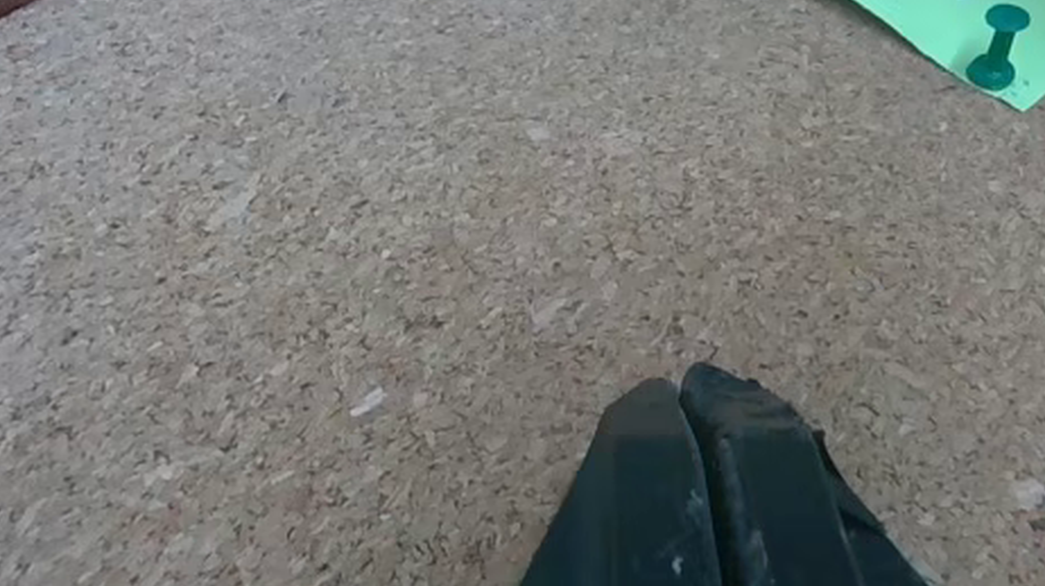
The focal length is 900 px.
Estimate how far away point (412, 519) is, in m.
0.098
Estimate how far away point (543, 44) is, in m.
0.154
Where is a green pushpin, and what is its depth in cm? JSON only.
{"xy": [991, 71], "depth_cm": 14.9}
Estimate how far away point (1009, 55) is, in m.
0.155
